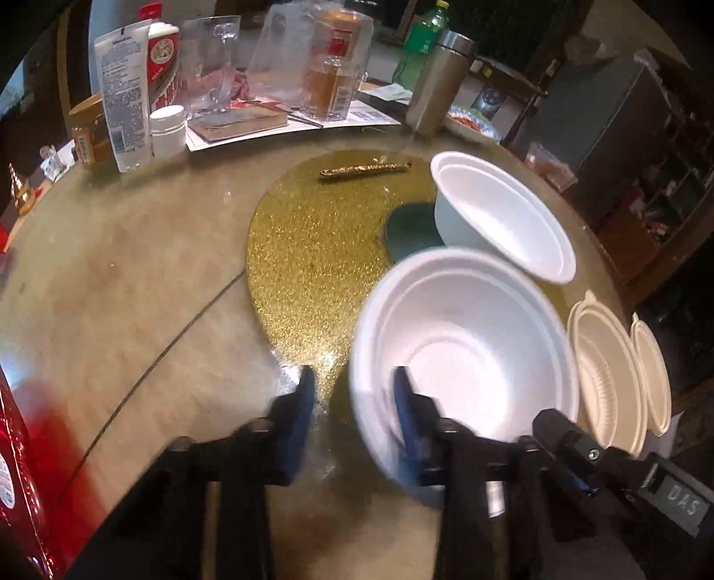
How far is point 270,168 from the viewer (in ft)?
0.840

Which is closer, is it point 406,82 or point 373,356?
point 373,356

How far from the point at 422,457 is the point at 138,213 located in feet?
0.929

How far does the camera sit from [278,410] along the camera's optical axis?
0.087 metres

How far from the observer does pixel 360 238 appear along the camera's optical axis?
8.00 inches

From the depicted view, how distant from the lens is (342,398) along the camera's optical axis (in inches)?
5.53

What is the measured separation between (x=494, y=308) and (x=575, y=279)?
30.2 cm

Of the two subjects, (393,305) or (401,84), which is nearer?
(393,305)

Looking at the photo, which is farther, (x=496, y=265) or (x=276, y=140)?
(x=276, y=140)

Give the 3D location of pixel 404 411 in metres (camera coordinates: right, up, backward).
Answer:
(0.018, -0.038, -0.090)

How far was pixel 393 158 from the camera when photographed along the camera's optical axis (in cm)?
28.3

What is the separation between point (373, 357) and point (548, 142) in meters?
1.643

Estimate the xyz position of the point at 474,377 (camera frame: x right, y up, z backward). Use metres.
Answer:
(0.072, -0.045, -0.149)

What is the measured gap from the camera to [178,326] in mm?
154

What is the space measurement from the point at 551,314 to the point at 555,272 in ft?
0.201

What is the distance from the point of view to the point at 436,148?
381 mm

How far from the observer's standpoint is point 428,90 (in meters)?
0.304

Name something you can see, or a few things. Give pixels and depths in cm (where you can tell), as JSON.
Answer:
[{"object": "red pack", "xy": [18, 469]}, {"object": "gold glitter mat", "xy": [313, 250], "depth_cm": 18.6}, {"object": "steel flask", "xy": [440, 80], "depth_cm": 28.6}, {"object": "white foam bowl", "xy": [469, 353], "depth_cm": 15.5}, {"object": "gold stick", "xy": [364, 168], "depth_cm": 24.7}]
